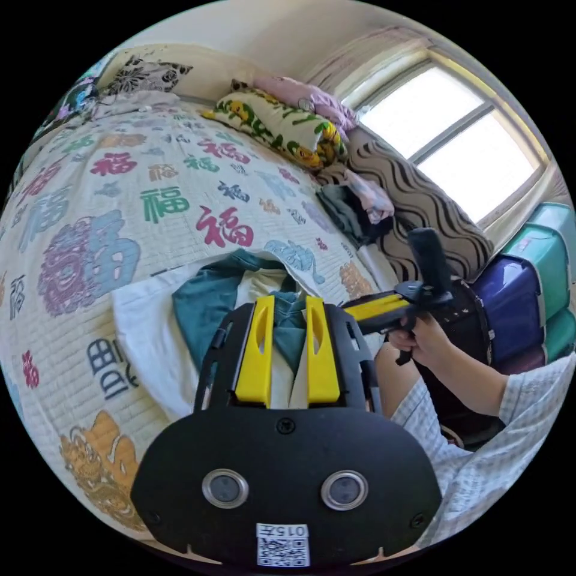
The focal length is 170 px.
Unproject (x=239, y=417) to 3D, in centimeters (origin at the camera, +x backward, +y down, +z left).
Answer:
(-4.7, 4.2, 1.8)

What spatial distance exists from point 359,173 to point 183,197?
42.95 inches

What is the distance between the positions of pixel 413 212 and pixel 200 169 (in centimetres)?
106.3

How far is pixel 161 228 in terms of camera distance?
0.756 ft

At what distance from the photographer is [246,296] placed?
0.881ft

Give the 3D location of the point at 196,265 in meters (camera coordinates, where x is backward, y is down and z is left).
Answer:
(-0.240, -0.044, 0.151)

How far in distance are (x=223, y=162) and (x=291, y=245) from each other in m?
0.389

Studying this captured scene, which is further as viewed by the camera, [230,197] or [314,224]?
[314,224]

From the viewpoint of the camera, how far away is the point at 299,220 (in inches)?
20.35

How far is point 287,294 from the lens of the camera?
11.16 inches

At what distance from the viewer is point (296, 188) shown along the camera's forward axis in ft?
2.186

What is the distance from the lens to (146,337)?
0.154m

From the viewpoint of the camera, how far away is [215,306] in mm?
228

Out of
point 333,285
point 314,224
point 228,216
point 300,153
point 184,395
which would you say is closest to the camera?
point 184,395

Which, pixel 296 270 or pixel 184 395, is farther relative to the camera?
pixel 296 270

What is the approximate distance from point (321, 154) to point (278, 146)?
329 mm

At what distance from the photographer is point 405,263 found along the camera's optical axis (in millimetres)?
850

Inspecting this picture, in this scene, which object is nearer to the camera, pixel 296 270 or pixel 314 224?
pixel 296 270

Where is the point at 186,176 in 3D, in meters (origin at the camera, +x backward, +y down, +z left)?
(-0.315, -0.294, 0.267)

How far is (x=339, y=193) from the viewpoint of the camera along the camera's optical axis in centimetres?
74.2

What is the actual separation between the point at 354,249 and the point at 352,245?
2.4 cm

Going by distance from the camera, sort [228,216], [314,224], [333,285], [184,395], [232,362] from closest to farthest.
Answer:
[232,362] < [184,395] < [228,216] < [333,285] < [314,224]

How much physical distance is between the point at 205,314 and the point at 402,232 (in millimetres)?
1069
